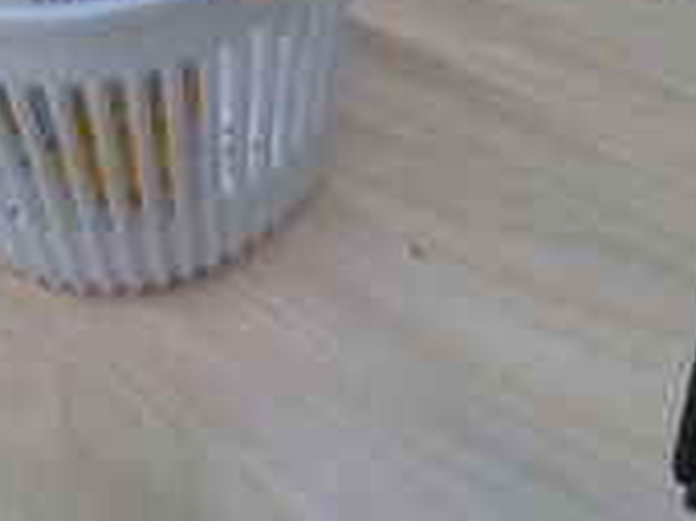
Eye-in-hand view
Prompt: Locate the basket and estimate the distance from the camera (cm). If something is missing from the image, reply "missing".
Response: (x=111, y=181), 19.8 cm

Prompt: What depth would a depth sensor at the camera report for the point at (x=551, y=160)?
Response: 28.2 cm

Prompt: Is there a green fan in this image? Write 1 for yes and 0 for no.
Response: 0

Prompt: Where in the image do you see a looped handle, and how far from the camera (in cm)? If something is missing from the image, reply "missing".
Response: missing

